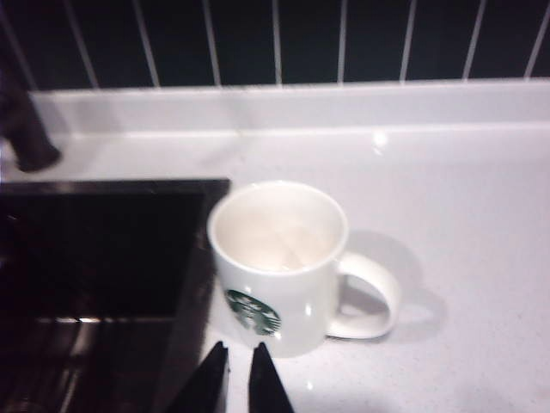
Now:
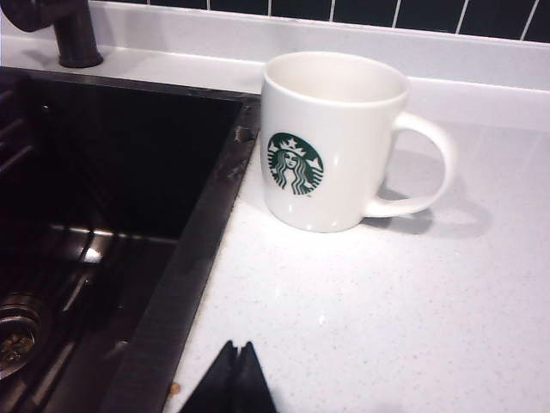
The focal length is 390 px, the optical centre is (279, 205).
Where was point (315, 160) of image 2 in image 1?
[271, 313]
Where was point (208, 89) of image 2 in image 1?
[169, 180]
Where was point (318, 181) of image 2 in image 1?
[277, 327]
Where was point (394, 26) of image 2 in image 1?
[341, 82]
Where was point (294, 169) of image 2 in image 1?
[253, 318]
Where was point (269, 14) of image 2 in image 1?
[218, 84]
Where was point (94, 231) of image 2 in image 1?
[81, 319]
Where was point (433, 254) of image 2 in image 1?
[395, 365]
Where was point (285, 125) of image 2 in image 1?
[238, 285]
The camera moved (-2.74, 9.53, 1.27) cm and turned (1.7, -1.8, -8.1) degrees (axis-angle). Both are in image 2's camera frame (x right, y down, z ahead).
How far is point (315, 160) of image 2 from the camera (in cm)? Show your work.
Match in image 1: (271, 313)
Lens distortion: small
Corrected for the turn = (271, 313) rotated by (-1.7, 1.8, 8.1) degrees = (267, 324)
Shift in y = 324 − 160 = 164 px
Pixels from centre = 324 − 205 = 119 px
Depth = (focal length × move down − pixels from centre × move ahead) ÷ shift = (390 × 9.53 − 119 × 1.27) ÷ 164 = (3716.7 − 151.13) ÷ 164 = 3565.57 ÷ 164 = 21.7 cm
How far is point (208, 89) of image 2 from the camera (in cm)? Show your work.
Match in image 1: (169, 180)
Lens distortion: small
Corrected for the turn = (169, 180) rotated by (-1.7, 1.8, 8.1) degrees = (186, 177)
Shift in y = 177 − 89 = 88 px
Pixels from centre = 177 − 205 = -28 px
Depth = (focal length × move down − pixels from centre × move ahead) ÷ shift = (390 × 9.53 − (-28) × 1.27) ÷ 88 = (3716.7 − (-35.56)) ÷ 88 = 3752.26 ÷ 88 = 42.6 cm
